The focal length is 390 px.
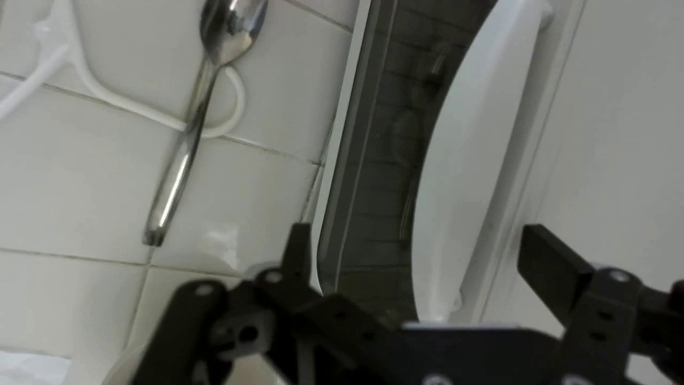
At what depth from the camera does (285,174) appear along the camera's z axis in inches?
13.06

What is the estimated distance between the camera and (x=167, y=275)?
1.028ft

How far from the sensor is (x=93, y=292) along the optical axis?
0.293 meters

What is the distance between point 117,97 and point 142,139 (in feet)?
0.106

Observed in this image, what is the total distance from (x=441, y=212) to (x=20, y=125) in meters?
0.262

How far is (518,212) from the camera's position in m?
0.159

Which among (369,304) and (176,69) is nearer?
(176,69)

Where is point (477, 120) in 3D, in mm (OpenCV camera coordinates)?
(49, -26, 142)

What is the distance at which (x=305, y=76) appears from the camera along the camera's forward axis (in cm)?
31.4

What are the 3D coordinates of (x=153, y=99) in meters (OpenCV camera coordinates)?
(-0.132, -0.065, 0.272)

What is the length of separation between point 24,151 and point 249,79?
152 millimetres

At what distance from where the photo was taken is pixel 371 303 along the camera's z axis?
0.989ft

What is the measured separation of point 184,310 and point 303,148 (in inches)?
9.57

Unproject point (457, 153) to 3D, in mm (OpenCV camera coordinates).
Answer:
(42, -15, 144)

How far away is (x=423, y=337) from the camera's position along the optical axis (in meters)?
0.089

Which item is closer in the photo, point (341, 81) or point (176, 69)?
point (176, 69)

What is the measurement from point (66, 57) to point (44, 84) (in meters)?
0.022

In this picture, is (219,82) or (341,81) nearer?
(219,82)

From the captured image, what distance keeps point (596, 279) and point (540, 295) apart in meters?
0.033

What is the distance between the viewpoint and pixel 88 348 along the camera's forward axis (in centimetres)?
30.3

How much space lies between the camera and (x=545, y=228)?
150mm

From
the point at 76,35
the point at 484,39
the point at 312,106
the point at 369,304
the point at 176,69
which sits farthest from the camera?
the point at 312,106

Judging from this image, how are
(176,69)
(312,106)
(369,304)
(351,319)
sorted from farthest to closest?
(312,106), (369,304), (176,69), (351,319)
